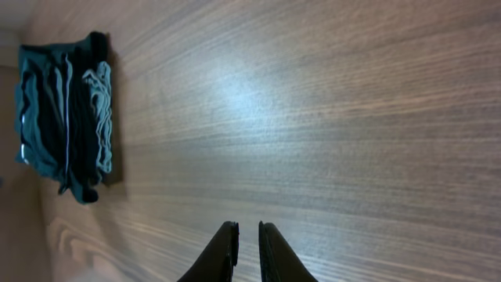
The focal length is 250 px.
Operator: how much to nudge the hand left or right for the dark garment at (59,146)
(in cm) No need to be exact.
Robot: left: 31
Operator: how far do I still have to push forward to be even with the dark garment at (59,146)
(in cm) No need to be exact.
Robot: 29
